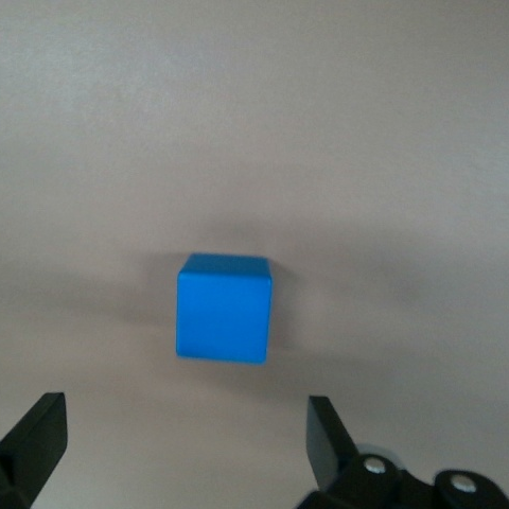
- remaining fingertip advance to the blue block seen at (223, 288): 5.8 centimeters.
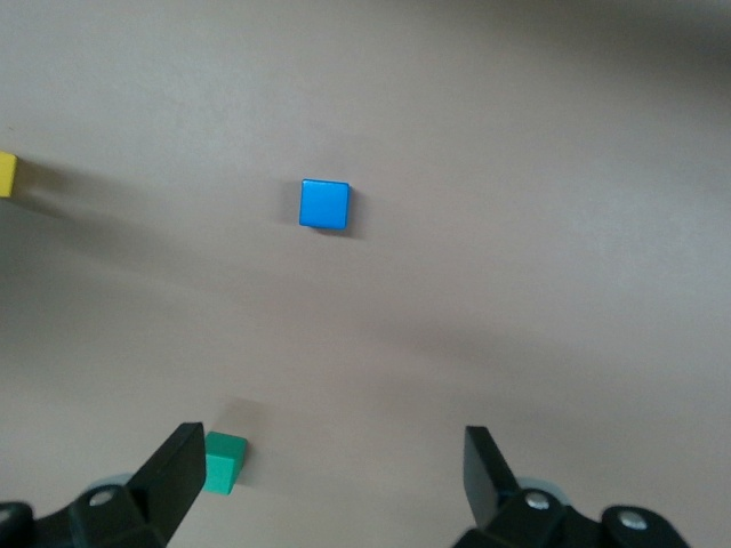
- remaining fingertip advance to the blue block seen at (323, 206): 32.3 centimeters.
